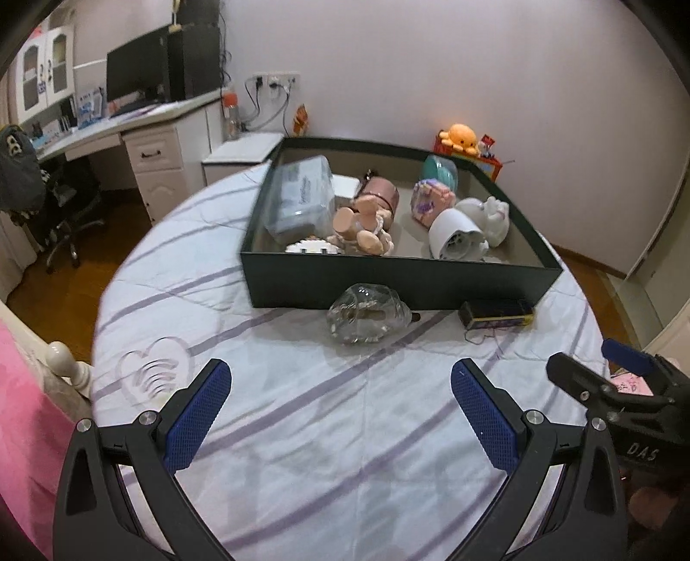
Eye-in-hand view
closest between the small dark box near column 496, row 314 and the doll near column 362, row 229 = the doll
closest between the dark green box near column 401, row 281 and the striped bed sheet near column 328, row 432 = the striped bed sheet
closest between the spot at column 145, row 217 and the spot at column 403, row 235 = the spot at column 403, row 235
